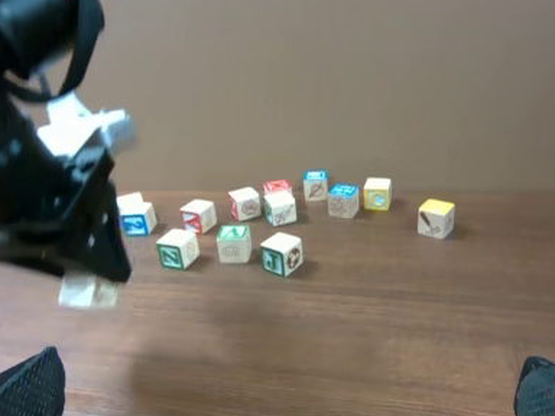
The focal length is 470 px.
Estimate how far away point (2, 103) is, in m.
0.254
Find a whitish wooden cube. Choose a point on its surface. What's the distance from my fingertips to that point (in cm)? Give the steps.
Where the fingertips would meet: pixel (289, 378), depth ~ 9.5 cm
Whitish wooden cube: pixel (284, 250), depth ~ 45.4 cm
Ahead = object depth - fingertip depth = 45.4 - 9.5 = 35.9 cm
Right of the fingertips ~ -0.6 cm
Down from the fingertips ~ 0.8 cm
Total distance = sqrt(ahead**2 + right**2 + down**2) = sqrt(35.9**2 + (-0.6)**2 + 0.8**2) = 35.9 cm
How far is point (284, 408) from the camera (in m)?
0.319
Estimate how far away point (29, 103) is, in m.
0.281
